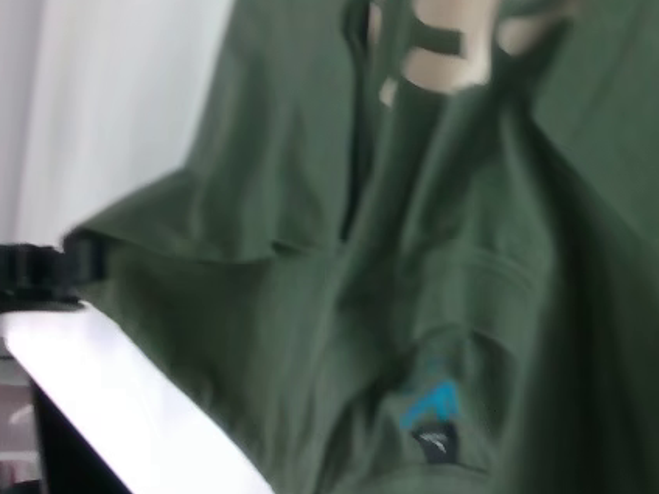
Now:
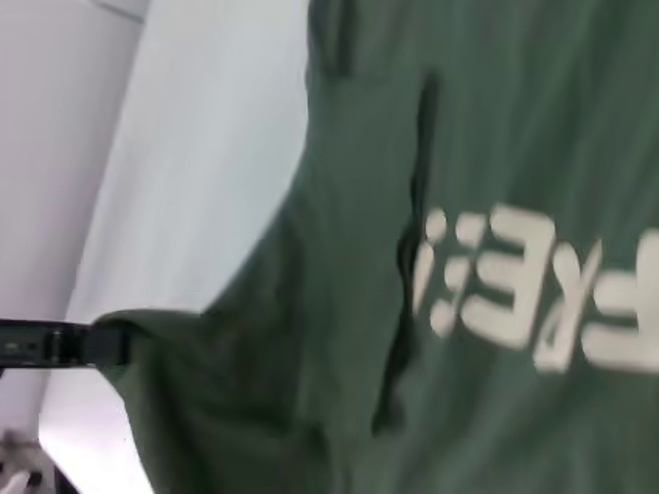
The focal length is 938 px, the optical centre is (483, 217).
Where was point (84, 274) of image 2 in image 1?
[34, 167]
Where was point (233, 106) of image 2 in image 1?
out of view
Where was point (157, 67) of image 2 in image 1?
out of view
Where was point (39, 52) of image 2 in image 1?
out of view
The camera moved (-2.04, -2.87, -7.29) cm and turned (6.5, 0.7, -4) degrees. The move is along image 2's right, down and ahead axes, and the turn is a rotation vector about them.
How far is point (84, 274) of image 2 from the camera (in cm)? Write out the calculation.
Same point in image 1: (34, 167)
Lens distortion: small
Without the rotation = (34, 167) rotated by (-6.5, -0.7, 4) degrees = (21, 242)
Parallax in x = 21 - 84 = -63 px
Pixels from centre = 21 - 483 = -462 px
Depth = (focal length * move right - pixels from centre * move ahead) / parallax = (938 * (-2.04) - (-462) * (-7.29)) / (-63) = (-1913.52 - 3367.98) / (-63) = -5281.5 / (-63) = 83.8 cm
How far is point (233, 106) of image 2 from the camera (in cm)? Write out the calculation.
Same point in image 1: out of view, so can't triangulate
Depth by eye ≈ 67.8 cm
